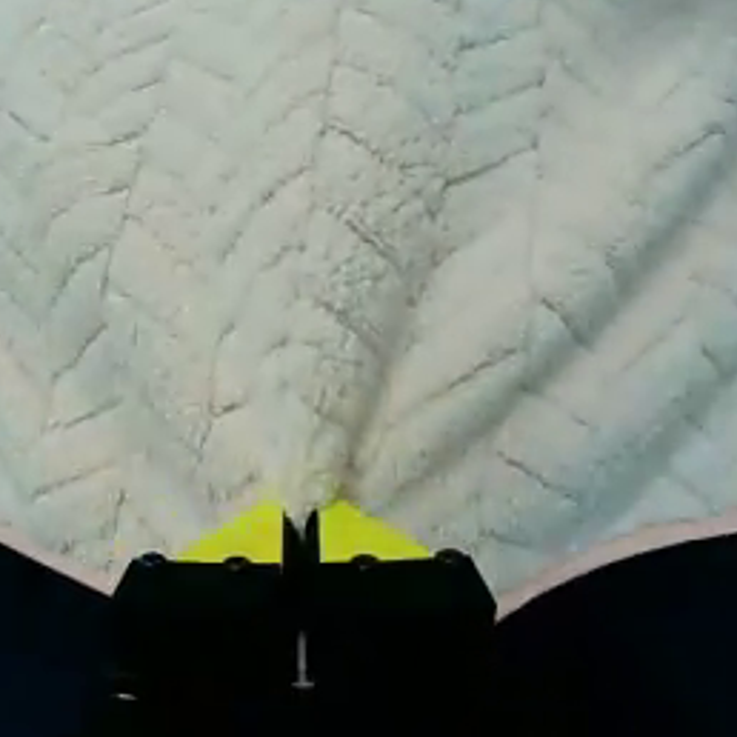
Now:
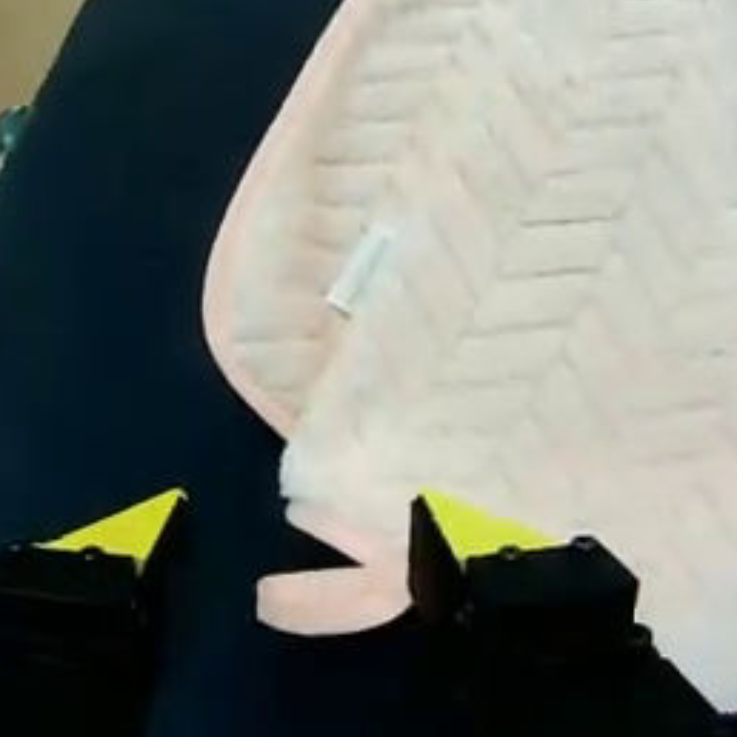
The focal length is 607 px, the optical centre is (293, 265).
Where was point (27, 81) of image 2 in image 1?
out of view
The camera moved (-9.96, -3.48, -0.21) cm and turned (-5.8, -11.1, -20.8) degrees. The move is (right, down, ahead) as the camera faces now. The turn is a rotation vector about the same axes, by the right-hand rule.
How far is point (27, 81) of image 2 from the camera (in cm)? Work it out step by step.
In image 1: out of view, so can't triangulate
Depth by eye ≈ 125.2 cm
